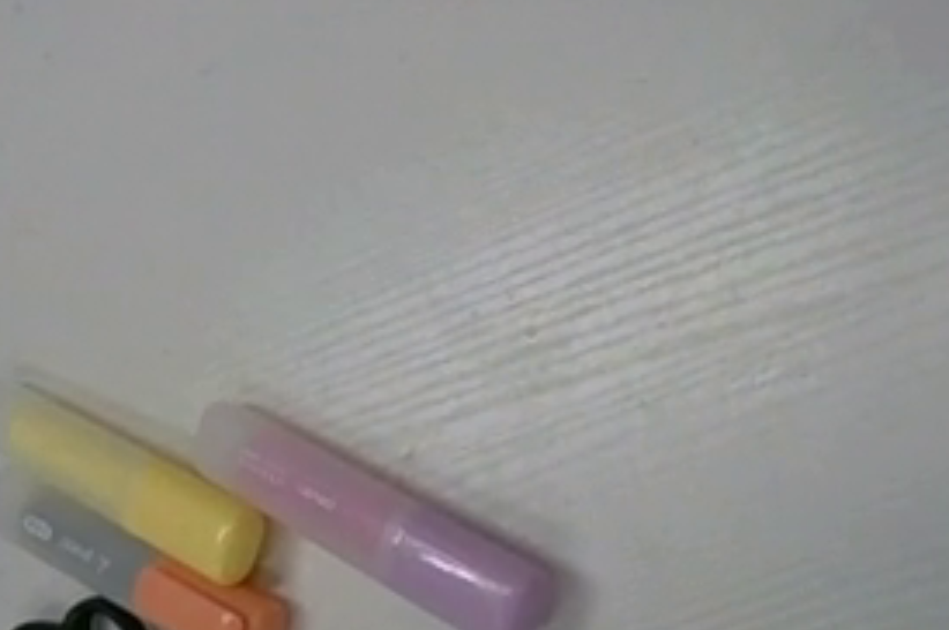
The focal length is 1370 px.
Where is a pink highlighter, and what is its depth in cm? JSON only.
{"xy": [490, 590], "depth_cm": 33.2}
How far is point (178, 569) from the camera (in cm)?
38.8
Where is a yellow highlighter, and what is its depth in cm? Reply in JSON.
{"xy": [74, 451], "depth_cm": 40.6}
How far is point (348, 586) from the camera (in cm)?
37.3
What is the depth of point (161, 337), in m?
0.406
